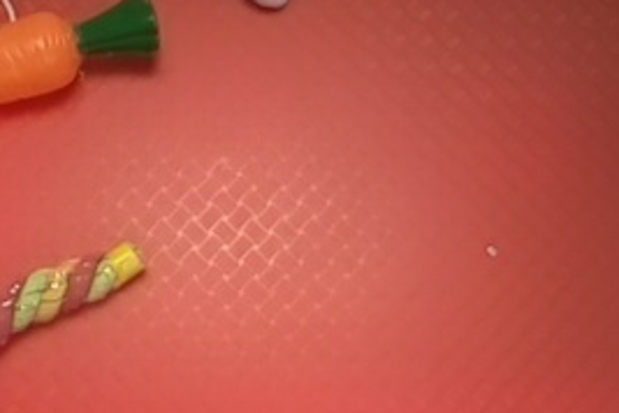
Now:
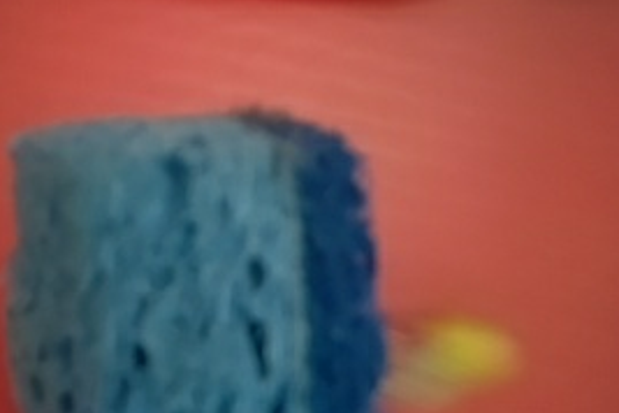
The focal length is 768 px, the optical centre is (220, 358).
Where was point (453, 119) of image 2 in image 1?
[100, 153]
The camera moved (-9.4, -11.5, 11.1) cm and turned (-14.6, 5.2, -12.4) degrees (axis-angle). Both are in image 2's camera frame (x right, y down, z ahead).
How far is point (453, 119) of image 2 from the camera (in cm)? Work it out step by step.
In image 1: (100, 153)
Lens distortion: small
Corrected for the turn = (100, 153) rotated by (14.6, -5.2, 12.4) degrees = (86, -115)
Disparity in x = 86 − 453 = -367 px
Pixels from centre = 86 − 220 = -134 px
Depth = (focal length × move right − pixels from centre × move ahead) ÷ disparity = (768 × (-9.4) − (-134) × 11.1) ÷ (-367) = (-7219.2 − (-1487.4)) ÷ (-367) = -5731.8 ÷ (-367) = 15.6 cm
